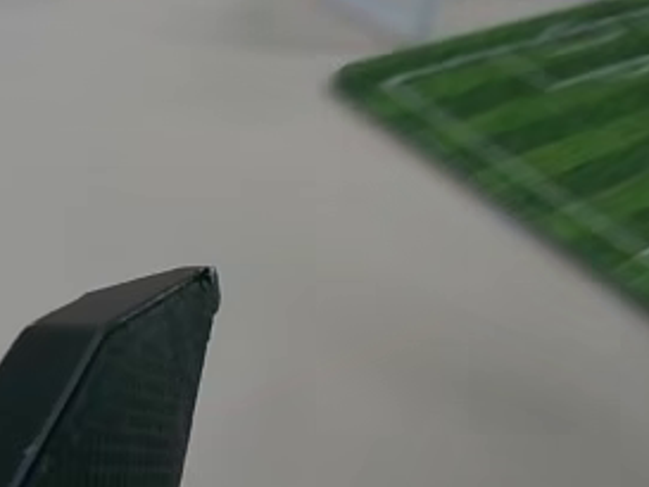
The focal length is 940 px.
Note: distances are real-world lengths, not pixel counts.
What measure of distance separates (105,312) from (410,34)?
25.0cm

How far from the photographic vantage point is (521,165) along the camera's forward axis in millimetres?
250

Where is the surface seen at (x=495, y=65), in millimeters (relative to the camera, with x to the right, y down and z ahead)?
(56, -58, 299)

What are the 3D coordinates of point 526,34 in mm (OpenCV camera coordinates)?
(70, -73, 320)

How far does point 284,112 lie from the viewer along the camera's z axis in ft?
0.89

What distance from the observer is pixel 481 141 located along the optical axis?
260 millimetres

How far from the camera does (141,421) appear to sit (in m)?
0.08

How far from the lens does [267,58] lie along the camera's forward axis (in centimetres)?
29.7

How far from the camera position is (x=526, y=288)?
8.22 inches

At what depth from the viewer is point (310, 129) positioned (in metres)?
0.26

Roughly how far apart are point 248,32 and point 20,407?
0.833ft

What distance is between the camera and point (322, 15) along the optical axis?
0.33 metres

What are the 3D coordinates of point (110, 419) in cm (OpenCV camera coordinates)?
(-1.6, 1.4, 7.5)

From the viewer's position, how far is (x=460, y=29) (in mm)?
324

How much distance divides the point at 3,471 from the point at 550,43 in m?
0.28
